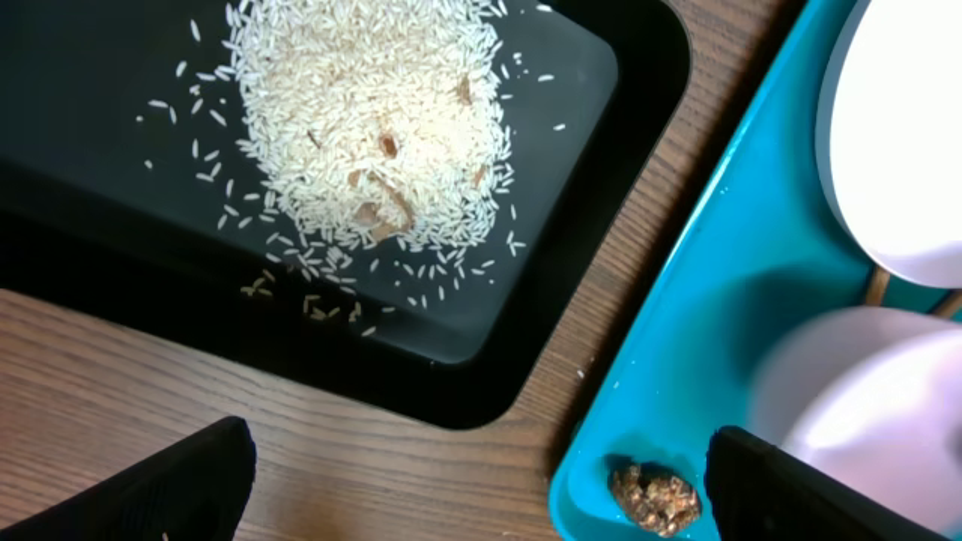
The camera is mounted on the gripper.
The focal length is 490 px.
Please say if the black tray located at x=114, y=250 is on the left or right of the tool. Left
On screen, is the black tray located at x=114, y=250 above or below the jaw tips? Above
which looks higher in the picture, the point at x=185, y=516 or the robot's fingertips The robot's fingertips
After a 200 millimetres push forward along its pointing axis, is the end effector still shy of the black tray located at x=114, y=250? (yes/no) No
